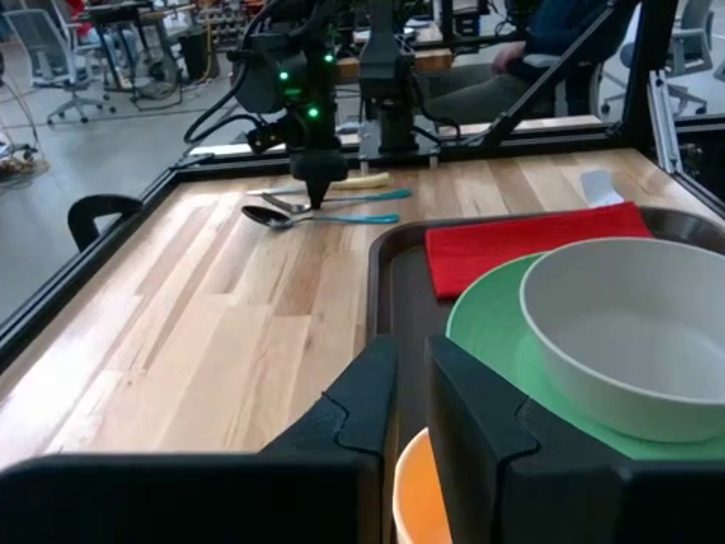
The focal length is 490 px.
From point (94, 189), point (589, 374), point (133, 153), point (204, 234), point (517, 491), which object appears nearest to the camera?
point (517, 491)

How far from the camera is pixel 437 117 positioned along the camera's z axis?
80.9 centimetres

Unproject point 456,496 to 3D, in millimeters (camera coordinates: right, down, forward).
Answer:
(17, 40, 86)

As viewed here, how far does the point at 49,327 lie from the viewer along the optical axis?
1.658ft

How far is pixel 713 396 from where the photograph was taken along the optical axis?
323mm

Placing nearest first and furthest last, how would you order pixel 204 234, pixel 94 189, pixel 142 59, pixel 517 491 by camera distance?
pixel 517 491
pixel 204 234
pixel 94 189
pixel 142 59

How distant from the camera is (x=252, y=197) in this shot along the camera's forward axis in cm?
74.1

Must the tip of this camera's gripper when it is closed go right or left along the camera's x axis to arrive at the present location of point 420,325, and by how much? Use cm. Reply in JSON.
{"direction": "right", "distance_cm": 4.1}

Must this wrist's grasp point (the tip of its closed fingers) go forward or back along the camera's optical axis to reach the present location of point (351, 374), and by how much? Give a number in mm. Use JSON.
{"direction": "back", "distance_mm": 24}

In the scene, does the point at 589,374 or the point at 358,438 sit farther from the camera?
the point at 589,374

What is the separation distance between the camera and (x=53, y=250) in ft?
8.630

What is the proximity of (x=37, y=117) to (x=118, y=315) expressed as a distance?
5345 millimetres

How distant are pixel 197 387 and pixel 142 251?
291mm

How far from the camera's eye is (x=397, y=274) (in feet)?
1.713

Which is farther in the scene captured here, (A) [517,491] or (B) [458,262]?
(B) [458,262]

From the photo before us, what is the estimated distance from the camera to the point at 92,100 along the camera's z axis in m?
4.726

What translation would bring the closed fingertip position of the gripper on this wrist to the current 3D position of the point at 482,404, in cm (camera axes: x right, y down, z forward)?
(0.6, 0.0, -3.5)

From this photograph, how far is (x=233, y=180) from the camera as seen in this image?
81.1cm

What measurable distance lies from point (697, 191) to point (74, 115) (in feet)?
18.835

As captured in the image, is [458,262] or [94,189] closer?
[458,262]

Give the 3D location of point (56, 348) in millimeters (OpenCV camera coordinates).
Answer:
(-296, 74, 474)

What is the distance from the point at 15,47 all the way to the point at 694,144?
6.309m

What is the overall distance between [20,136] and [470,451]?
526.8 centimetres

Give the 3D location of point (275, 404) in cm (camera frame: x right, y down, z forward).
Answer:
(-6.8, 10.4, 38.4)

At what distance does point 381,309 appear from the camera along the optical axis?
46.5 cm

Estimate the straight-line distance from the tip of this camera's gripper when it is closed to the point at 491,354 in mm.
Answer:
297
